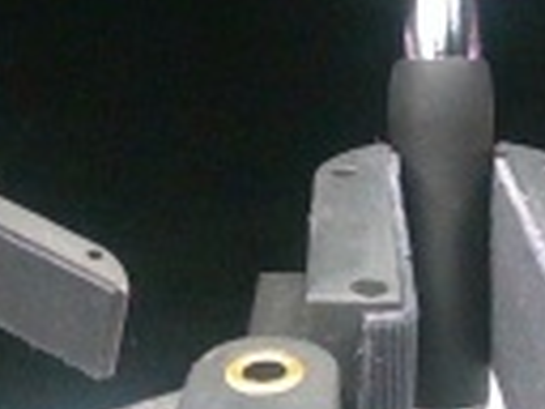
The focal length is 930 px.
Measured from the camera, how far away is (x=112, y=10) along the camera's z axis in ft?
3.078

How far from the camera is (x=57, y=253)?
180 millimetres

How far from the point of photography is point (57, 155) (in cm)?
97.0

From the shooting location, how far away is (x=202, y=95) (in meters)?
1.001

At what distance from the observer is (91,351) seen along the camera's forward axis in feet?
0.608

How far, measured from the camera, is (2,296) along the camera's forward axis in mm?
188

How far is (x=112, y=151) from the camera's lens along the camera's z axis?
0.989m

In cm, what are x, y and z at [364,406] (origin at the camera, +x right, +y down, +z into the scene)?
(0.8, 1.6, 7.5)

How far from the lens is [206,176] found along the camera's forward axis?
1.035 meters

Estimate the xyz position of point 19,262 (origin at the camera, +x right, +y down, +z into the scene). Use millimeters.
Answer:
(-48, 11, 183)

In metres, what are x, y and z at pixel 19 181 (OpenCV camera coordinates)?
(-0.256, -0.025, 0.967)

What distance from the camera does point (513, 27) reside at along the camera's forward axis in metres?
1.115
